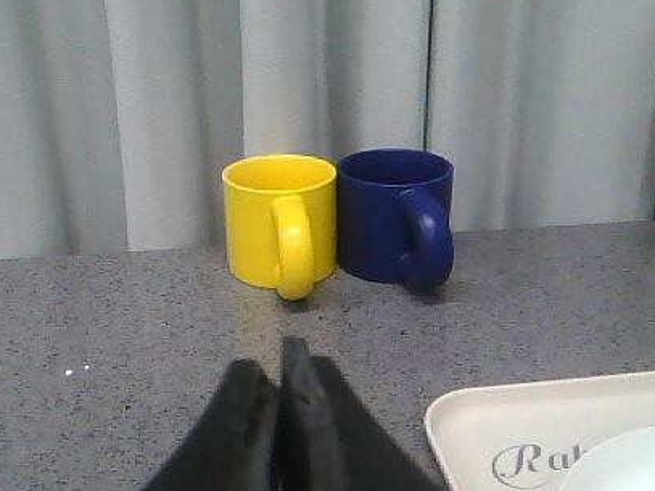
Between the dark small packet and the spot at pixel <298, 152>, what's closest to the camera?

I'd need a view that shows the dark small packet, and this one doesn't.

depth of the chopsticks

No chopsticks in view, so I can't say.

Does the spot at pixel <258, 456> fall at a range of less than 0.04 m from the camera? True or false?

false

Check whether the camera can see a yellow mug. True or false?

true

